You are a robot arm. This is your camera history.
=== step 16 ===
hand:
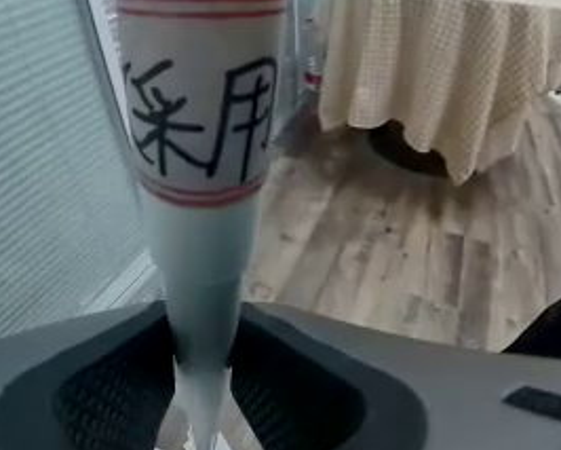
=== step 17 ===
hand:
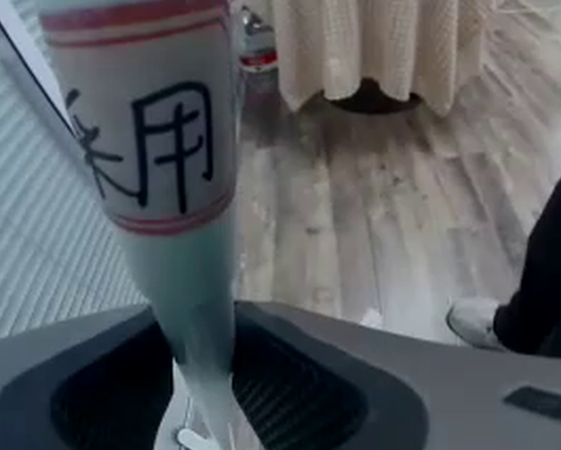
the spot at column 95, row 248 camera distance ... 48 cm
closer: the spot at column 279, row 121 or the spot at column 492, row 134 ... the spot at column 492, row 134
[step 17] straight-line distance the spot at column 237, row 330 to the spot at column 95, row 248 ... 47 cm
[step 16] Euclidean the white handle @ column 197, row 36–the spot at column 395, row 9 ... 100 cm
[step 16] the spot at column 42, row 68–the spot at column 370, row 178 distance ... 123 cm
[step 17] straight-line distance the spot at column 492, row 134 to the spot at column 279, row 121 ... 92 cm
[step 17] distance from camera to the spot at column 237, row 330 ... 10 cm
